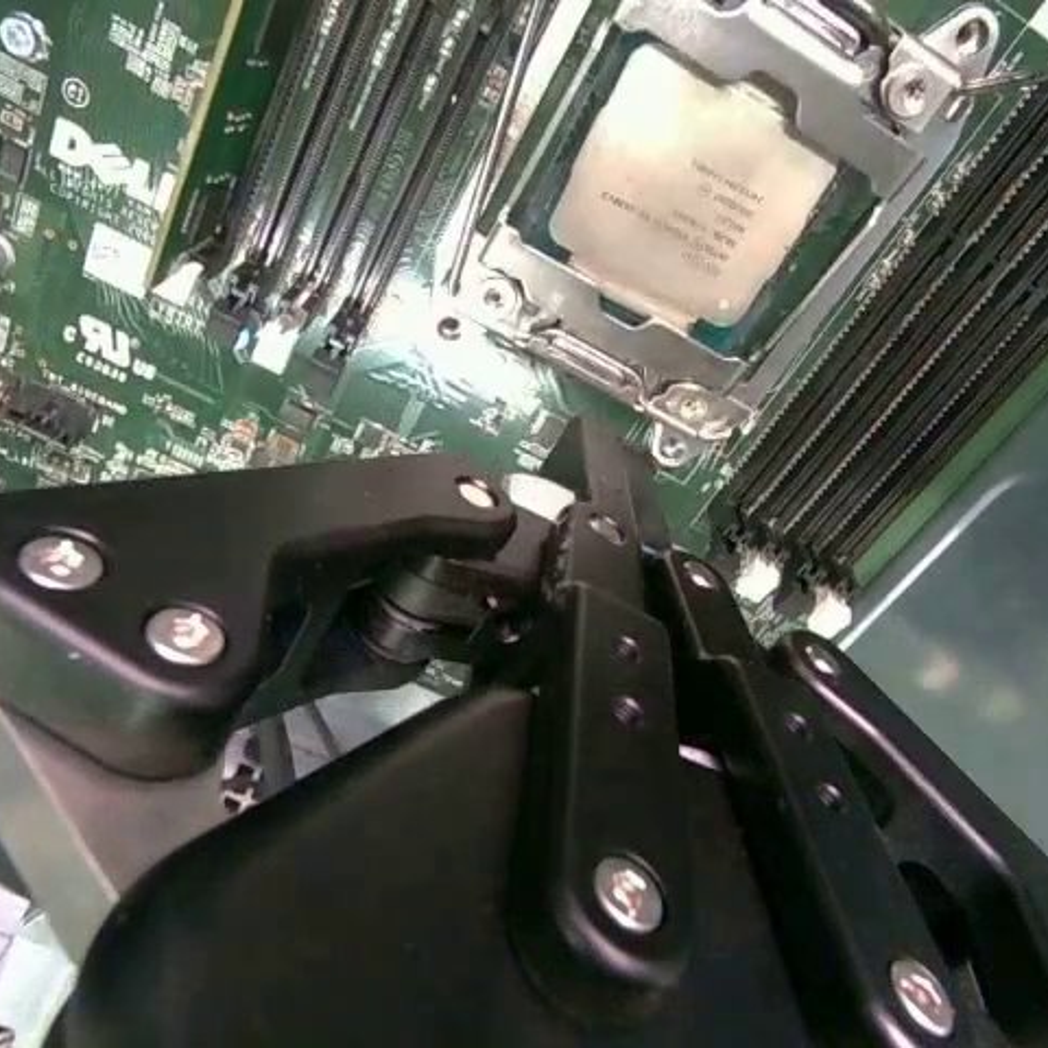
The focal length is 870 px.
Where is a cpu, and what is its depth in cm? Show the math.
Pixel: (706, 186)
Edges: (629, 301), (748, 87)
Apparent size = sqrt((748 - 629)^2 + (301 - 87)^2) = 245 px
True size ≈ 4.3 cm
Distance = focal length * true size / apparent size = 870 * 4.3 / 245 = 15.3 cm
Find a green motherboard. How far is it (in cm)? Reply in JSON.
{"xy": [105, 284], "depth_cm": 18.3}
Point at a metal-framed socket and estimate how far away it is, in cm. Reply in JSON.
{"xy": [889, 99], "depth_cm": 15.4}
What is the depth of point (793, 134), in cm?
15.6
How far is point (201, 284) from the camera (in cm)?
16.5
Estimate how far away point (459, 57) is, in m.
0.16
